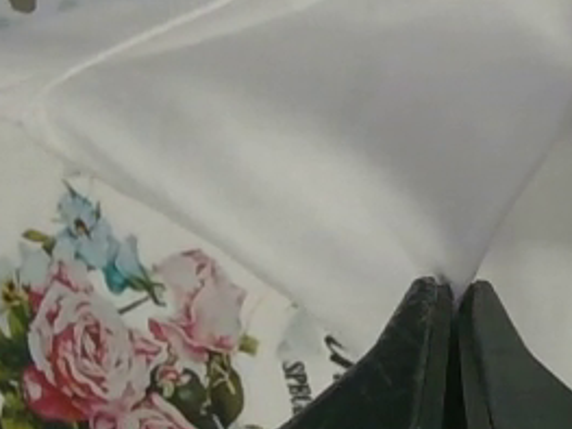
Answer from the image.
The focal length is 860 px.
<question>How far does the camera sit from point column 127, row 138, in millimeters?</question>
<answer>Roughly 369 millimeters.</answer>
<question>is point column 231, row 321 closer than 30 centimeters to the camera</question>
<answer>Nope.</answer>
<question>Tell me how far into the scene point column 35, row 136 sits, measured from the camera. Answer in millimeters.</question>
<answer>Roughly 422 millimeters.</answer>
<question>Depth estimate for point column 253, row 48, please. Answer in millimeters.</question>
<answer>Roughly 337 millimeters.</answer>
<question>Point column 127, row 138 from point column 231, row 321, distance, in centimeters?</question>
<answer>Roughly 8.8 centimeters.</answer>
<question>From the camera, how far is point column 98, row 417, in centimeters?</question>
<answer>Roughly 43.2 centimeters.</answer>
